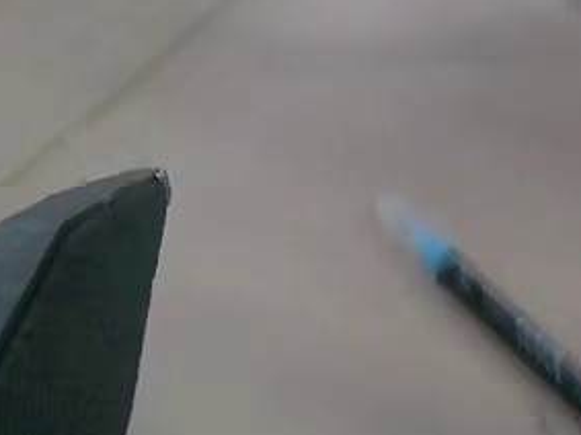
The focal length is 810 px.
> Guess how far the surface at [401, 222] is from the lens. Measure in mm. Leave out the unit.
276
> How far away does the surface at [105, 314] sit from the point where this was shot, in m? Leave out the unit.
0.08
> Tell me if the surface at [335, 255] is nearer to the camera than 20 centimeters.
No
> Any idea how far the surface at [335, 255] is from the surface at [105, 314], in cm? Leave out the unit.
19
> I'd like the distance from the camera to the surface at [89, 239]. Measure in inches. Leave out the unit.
3
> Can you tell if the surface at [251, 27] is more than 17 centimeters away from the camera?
Yes
